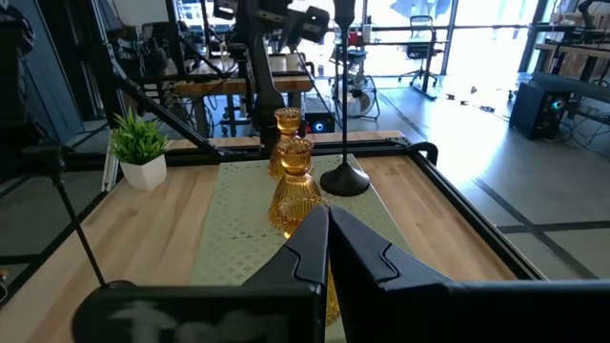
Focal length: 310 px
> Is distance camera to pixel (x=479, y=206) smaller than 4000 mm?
yes
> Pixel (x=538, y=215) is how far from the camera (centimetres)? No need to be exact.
around 203 cm
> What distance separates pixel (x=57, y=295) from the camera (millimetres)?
around 439 mm
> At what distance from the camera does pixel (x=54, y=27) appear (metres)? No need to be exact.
around 3.11 m
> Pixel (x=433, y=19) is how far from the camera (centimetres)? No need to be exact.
around 448 cm
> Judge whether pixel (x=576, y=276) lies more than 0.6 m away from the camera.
yes
